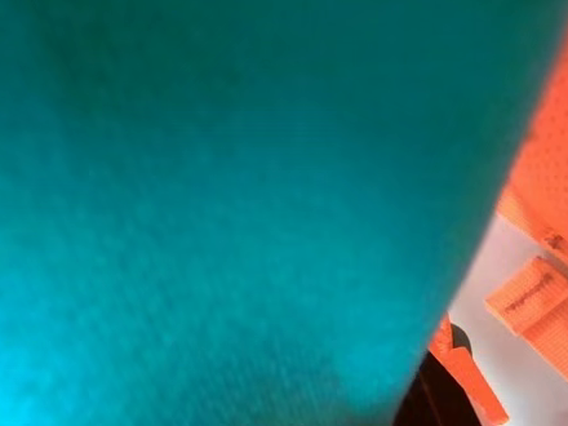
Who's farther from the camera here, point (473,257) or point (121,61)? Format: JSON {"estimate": "point (473,257)"}
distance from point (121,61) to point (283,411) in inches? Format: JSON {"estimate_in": 1.6}
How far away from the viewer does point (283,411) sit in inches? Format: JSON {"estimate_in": 2.2}
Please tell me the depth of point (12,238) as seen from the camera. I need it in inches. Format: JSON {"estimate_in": 1.8}
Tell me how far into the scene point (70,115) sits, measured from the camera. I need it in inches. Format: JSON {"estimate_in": 1.8}
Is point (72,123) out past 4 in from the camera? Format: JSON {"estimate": false}
